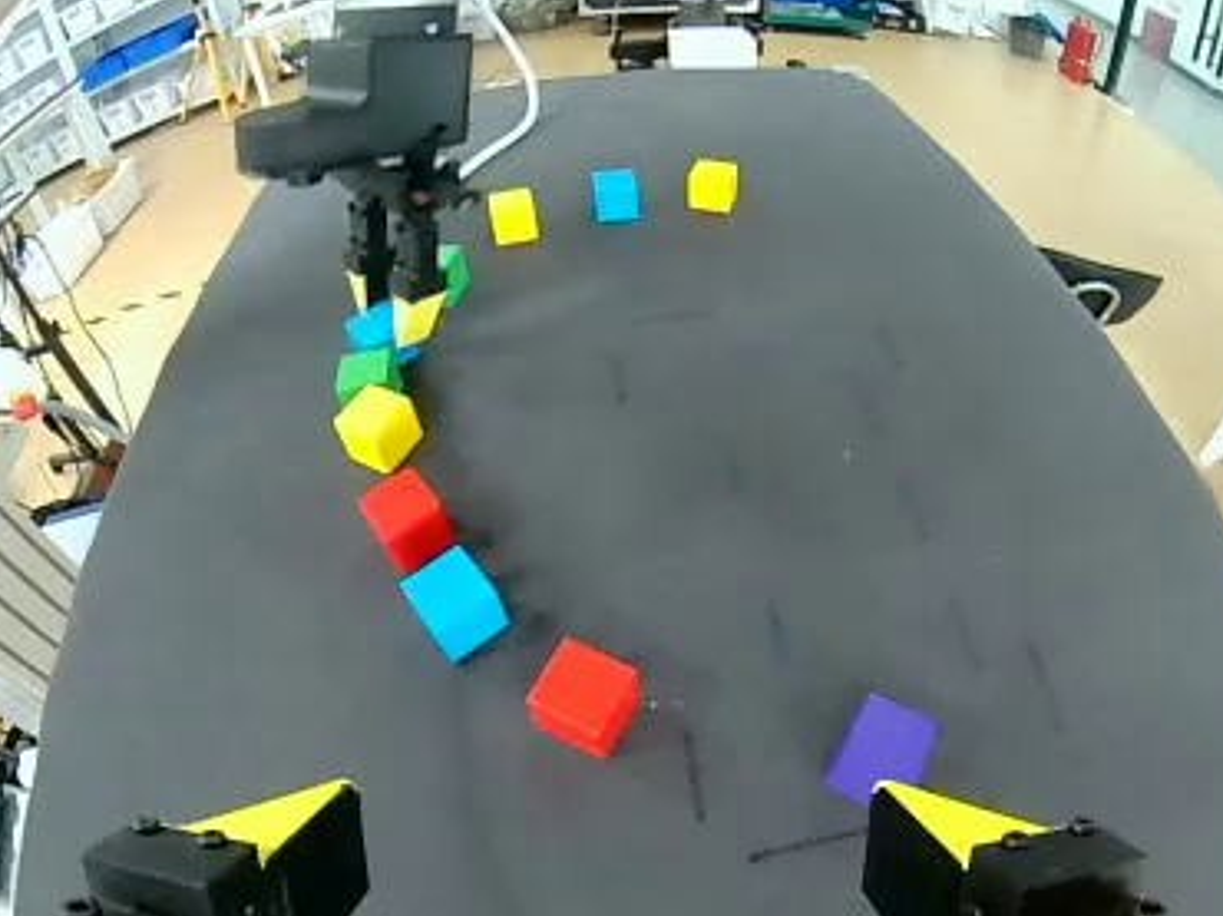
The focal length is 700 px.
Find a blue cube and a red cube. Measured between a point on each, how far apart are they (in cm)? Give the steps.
Blue cube: pixel (461, 606), depth: about 26.9 cm
Red cube: pixel (586, 696), depth: about 24.6 cm
Offset across the image: about 5.9 cm
Depth offset = 26.9 - 24.6 = 2.3 cm
Total distance = sqrt(offset across the image^2 + depth offset^2) = sqrt(5.9^2 + 2.3^2) = 6.3 cm
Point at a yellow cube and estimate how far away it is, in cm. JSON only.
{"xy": [378, 424], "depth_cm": 32.5}
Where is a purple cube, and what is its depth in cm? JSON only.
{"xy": [887, 745], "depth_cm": 22.9}
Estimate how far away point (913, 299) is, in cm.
41.5
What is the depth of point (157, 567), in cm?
32.1
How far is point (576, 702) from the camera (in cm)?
24.5
